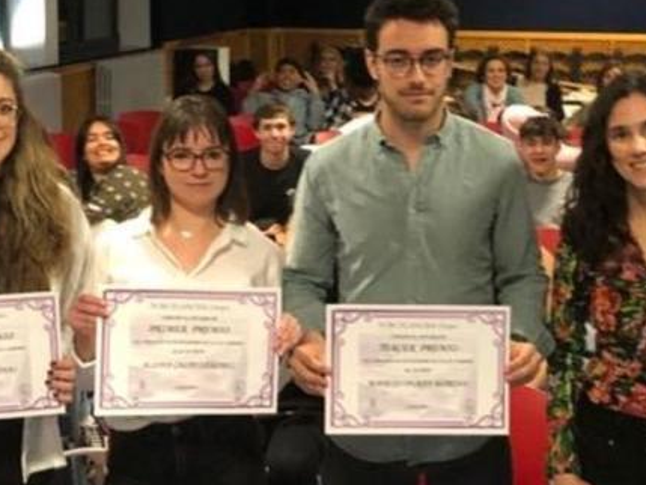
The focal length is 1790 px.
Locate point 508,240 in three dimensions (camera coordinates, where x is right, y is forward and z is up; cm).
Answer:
(34, 324, 0)

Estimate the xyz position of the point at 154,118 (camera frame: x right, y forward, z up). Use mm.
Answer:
(-985, 10522, 725)

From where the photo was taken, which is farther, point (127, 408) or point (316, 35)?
point (316, 35)

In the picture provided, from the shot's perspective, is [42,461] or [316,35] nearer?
[42,461]

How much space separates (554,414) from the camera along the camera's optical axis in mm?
3212

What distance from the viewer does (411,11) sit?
10.3ft

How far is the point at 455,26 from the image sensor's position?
322 centimetres

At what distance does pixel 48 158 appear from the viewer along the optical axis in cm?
321

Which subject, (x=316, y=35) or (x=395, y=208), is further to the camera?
(x=316, y=35)

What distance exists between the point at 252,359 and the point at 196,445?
187 mm

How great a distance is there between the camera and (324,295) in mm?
3369

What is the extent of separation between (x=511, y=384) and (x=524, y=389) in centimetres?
113

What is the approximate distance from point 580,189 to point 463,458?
53cm

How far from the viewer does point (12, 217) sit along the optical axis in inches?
125

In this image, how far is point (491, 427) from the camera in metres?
3.20

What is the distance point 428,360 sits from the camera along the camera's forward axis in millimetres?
3204

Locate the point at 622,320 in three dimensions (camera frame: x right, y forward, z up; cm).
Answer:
(52, 310, -13)

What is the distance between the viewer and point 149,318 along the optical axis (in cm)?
327

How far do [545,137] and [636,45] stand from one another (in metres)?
11.3

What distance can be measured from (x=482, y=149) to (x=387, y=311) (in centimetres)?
34

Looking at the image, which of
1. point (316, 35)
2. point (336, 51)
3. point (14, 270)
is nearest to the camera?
point (14, 270)

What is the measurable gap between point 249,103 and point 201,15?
4727mm

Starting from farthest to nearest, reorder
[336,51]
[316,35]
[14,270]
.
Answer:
[316,35], [336,51], [14,270]
